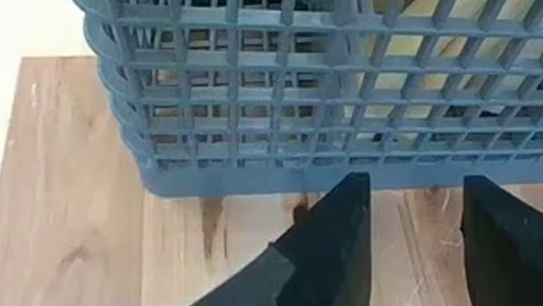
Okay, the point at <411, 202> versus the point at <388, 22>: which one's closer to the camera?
the point at <388, 22>
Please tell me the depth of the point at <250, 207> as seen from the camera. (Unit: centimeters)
about 19.5 centimetres
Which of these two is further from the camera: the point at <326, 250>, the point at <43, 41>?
the point at <43, 41>
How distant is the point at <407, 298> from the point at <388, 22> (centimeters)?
about 9.8 centimetres
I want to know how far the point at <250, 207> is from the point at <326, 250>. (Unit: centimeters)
about 12.1 centimetres
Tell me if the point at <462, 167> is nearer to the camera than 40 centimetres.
yes
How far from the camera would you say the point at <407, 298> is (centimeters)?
about 18.2 centimetres
